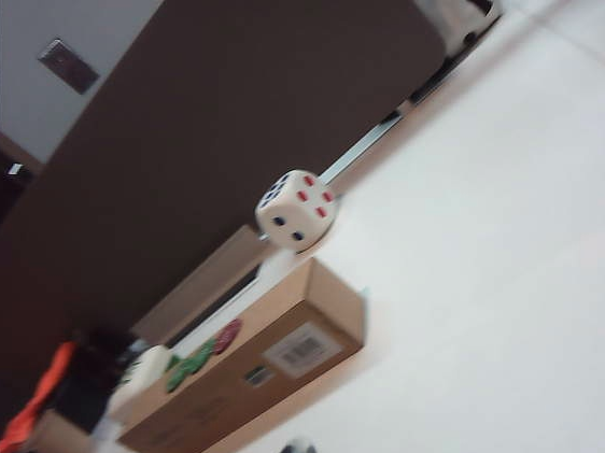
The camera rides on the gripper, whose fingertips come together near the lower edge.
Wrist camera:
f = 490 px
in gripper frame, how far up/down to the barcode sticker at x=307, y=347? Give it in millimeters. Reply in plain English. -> The TCP, moving up or down in gripper coordinates to center on the barcode sticker at x=307, y=347, needs to go 197 millimetres down.
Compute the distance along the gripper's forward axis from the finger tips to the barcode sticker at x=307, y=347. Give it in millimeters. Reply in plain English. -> Moving straight along its axis, the tool tip reaches the level of the barcode sticker at x=307, y=347 after 247 millimetres.
